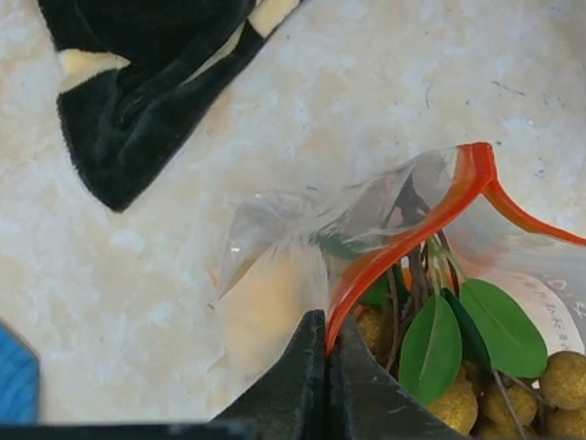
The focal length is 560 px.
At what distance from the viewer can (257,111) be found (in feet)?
1.328

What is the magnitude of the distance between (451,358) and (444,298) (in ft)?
0.071

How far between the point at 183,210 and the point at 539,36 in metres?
0.277

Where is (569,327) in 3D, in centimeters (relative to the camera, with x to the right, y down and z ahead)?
(10.5, 4.0, 20.3)

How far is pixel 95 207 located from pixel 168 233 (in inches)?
2.26

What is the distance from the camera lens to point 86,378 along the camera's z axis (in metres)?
0.394

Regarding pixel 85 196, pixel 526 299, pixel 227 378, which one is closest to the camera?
pixel 526 299

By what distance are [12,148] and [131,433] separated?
17.33 inches

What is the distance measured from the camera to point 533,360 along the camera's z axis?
0.197m

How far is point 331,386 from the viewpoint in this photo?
0.098 m

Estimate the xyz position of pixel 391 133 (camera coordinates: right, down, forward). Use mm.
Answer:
(69, -60, 391)

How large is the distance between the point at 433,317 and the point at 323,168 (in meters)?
0.213

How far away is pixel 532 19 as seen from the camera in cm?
38.9

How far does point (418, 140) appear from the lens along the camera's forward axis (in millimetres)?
388

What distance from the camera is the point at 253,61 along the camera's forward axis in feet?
1.345

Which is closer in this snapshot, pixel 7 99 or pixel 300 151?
pixel 300 151

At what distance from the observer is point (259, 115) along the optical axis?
1.326 ft

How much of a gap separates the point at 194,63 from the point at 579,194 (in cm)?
27.5

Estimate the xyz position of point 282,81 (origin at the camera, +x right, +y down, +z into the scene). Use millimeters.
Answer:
(-7, -98, 405)

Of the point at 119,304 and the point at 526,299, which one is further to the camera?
the point at 119,304

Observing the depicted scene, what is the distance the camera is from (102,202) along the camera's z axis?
0.398 meters

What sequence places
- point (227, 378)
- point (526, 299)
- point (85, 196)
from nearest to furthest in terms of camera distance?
point (526, 299)
point (227, 378)
point (85, 196)
